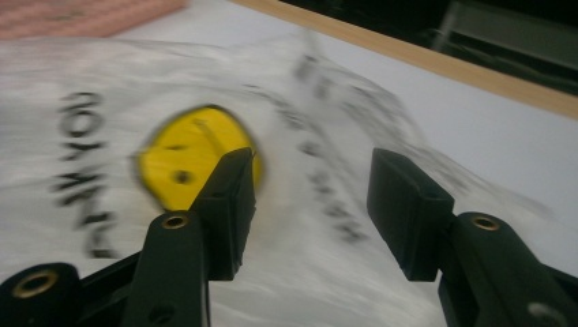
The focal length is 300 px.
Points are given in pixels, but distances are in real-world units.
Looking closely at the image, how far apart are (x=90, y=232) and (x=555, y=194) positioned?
0.37 m

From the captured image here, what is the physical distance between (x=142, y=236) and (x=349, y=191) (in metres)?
0.16

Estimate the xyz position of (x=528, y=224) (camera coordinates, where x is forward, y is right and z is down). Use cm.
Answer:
(22.7, 18.6, 4.6)

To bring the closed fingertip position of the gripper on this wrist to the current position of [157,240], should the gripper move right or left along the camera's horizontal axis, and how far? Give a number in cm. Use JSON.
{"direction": "left", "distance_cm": 3.9}

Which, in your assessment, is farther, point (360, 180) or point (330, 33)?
point (330, 33)

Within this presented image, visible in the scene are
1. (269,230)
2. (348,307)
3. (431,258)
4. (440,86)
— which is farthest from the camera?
(440,86)

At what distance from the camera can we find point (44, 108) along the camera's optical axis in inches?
11.47

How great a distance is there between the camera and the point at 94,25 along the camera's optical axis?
1.219ft

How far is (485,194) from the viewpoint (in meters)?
0.24

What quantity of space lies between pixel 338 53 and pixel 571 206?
28.6 cm

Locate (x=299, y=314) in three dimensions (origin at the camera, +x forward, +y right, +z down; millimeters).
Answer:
(174, 7, 89)

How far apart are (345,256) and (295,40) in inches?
12.16

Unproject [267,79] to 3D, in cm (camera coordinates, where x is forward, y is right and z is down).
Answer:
(33.5, -2.3, -9.6)

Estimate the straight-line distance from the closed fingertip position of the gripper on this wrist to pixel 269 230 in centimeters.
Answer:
10.7

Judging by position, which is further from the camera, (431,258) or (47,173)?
(47,173)

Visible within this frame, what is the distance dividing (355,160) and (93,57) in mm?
335

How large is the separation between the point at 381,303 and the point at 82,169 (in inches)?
9.75

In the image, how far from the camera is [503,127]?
0.30 metres

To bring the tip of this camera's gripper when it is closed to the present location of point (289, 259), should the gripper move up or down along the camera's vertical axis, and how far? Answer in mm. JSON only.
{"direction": "down", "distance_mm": 55}

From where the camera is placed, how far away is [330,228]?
21.2 cm

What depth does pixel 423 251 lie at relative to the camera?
0.259 ft

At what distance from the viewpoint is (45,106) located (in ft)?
0.96

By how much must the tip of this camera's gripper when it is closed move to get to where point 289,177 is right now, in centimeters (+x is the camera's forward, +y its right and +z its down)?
(12.8, -0.8, 0.3)

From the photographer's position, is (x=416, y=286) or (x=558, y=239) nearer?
(x=416, y=286)

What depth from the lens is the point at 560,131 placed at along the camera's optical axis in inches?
11.92

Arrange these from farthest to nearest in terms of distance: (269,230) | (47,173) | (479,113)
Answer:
1. (479,113)
2. (47,173)
3. (269,230)

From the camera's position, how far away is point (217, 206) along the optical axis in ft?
0.24
